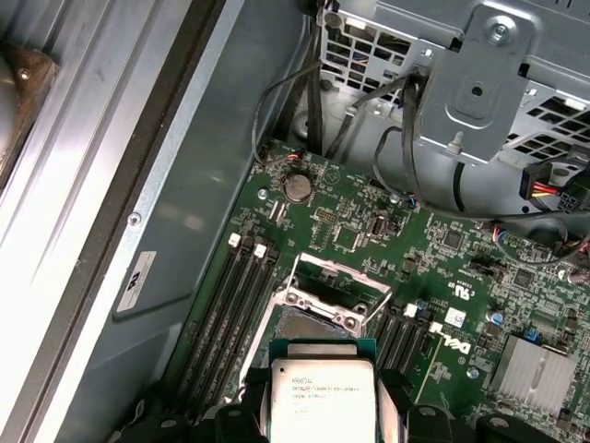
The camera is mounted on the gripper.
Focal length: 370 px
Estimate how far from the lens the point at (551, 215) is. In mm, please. 251 millimeters
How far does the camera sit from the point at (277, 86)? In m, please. 0.252 meters
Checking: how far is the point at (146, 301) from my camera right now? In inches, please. 7.6 inches
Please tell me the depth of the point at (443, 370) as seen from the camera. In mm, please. 268 millimeters
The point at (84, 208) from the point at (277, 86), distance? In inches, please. 7.8 inches
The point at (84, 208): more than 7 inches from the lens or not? Yes
